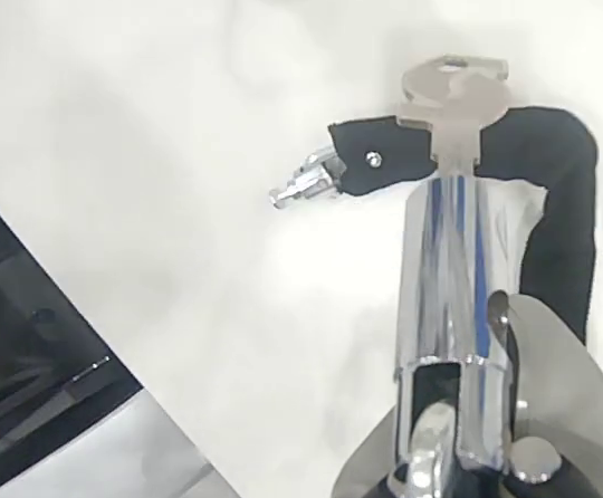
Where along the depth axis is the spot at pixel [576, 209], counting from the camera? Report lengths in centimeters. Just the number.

23.1

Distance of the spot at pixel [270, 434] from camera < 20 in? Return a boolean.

true

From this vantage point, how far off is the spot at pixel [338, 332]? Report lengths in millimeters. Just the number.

289

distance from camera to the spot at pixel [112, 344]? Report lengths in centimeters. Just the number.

32.9

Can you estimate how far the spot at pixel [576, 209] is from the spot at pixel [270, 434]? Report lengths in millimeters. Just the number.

208

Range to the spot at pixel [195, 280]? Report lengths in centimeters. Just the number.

30.8

